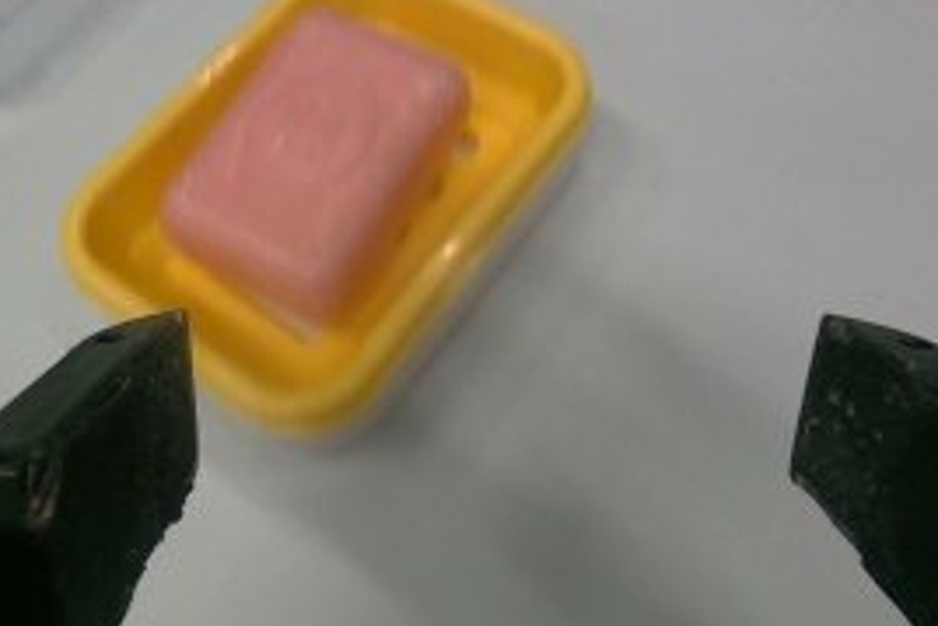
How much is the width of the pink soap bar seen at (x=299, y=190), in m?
About 0.054 m, judging by the image.

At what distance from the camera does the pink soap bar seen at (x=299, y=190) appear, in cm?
About 18.2 cm from the camera.

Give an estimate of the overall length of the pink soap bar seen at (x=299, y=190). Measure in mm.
77 mm.

